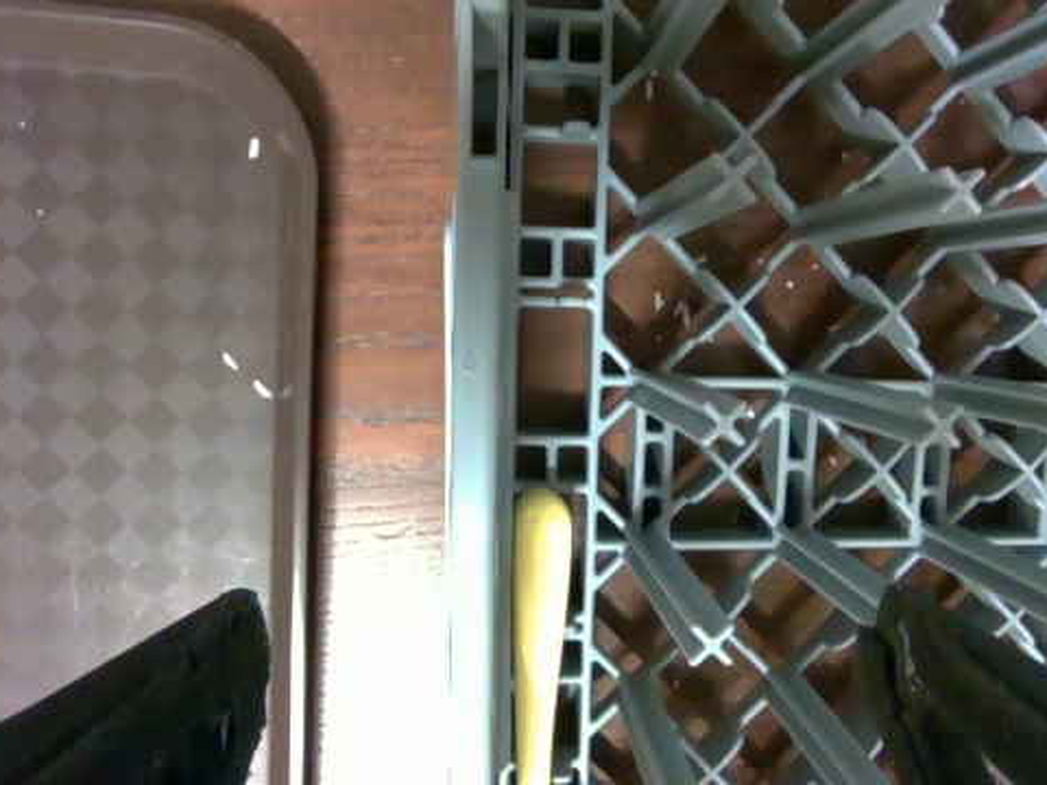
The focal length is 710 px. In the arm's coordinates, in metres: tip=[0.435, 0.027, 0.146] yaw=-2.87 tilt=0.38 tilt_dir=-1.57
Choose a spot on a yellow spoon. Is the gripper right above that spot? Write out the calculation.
Yellow spoon: pixel (542, 509)
Where the gripper would land: (512, 469)
Offset right in the image: about 0.009 m
Offset up in the image: about -0.010 m
Image right, in the arm's axes = (cos(yaw), sin(yaw)) = (cos(-2.87), sin(-2.87)) = (-0.963, -0.268)
Image up, in the arm's axes = (-sin(yaw), cos(yaw)) = (0.268, -0.963)
Move = offset right * image right + offset up * image up = 0.009 * (-0.963, -0.268) + (-0.010) * (0.268, -0.963) = (-0.011, 0.007) m
New position = tip + move = (0.435, 0.027) + (-0.011, 0.007) = (0.424, 0.034) m
Distance to move = sqrt((-0.011)^2 + 0.007^2) = 0.013 m
Lined up (within 0.02 m)? 0.013 < 0.02, so yes
